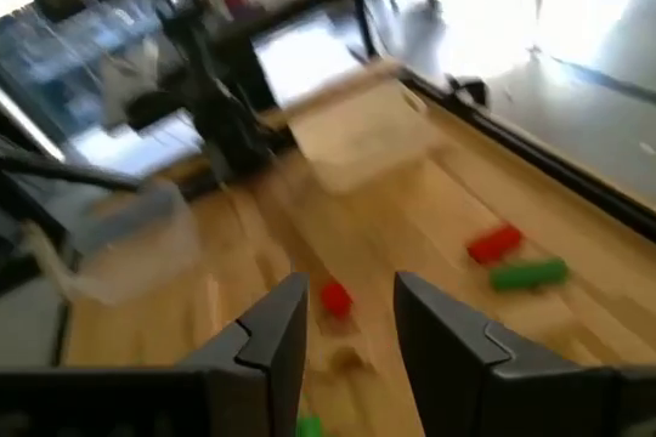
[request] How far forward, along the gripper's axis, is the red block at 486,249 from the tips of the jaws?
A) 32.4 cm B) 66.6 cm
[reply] A
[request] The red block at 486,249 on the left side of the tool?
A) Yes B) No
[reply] B
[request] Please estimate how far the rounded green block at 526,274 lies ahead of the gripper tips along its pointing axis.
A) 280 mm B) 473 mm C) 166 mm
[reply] A
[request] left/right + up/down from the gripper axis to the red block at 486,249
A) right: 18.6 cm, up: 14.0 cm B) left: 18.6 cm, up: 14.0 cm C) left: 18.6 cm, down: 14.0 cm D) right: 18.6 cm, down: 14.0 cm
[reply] D
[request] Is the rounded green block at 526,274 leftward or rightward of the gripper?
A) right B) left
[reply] A
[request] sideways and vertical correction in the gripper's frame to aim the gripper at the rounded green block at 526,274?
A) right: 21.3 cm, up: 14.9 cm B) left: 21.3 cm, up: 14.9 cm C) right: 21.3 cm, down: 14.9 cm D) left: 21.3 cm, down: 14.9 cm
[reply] C
